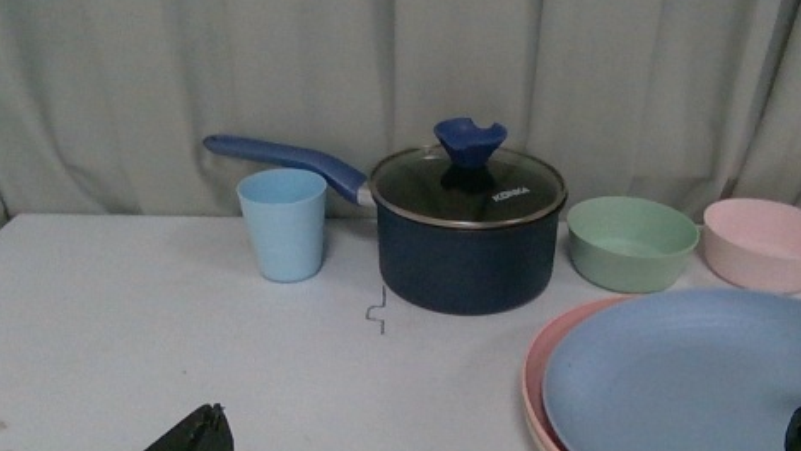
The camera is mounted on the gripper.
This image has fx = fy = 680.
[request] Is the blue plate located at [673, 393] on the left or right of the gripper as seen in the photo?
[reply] right
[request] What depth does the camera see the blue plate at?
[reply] approximately 0.475 metres
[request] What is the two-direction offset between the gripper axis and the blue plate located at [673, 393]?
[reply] 0.161 metres to the right, 0.244 metres down
